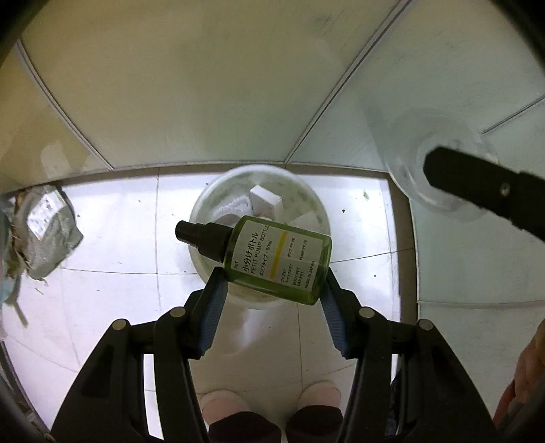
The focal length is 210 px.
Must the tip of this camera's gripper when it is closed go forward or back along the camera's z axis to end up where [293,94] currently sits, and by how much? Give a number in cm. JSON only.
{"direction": "forward", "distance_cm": 8.1}

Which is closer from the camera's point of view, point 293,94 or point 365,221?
point 293,94

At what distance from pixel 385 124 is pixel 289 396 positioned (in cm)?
56.9

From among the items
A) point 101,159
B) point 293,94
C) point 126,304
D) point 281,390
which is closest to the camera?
point 293,94

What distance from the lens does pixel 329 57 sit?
0.15m

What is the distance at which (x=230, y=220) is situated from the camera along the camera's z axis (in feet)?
1.00

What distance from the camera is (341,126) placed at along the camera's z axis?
283mm

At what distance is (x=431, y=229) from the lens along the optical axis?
1.304 ft

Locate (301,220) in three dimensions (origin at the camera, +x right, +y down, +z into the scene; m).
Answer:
(0.042, 0.001, 0.305)

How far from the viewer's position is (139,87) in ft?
0.51

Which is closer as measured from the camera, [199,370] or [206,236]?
[206,236]

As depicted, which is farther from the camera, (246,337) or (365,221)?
(365,221)

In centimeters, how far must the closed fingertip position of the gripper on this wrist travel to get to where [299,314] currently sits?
30.5

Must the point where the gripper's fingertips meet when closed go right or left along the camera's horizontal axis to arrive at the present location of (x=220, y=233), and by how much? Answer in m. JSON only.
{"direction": "left", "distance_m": 0.027}

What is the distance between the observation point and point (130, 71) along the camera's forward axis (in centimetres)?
12.8

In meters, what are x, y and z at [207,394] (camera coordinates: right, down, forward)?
(-0.135, 0.361, 0.303)

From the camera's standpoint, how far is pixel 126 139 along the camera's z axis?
0.24 m

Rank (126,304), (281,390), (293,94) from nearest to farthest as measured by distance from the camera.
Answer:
(293,94)
(126,304)
(281,390)

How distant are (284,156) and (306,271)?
319 millimetres

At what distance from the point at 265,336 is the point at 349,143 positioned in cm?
39.2

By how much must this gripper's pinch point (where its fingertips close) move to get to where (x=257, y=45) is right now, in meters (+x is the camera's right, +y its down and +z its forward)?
(-0.013, -0.188, 0.007)

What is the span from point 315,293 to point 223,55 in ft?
0.66

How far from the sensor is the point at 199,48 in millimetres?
130

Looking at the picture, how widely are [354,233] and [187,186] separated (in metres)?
0.37

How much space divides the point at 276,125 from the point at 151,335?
0.926ft

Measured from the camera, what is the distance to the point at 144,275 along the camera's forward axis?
329 mm

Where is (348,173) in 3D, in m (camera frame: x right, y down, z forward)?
(0.183, -0.112, 0.481)
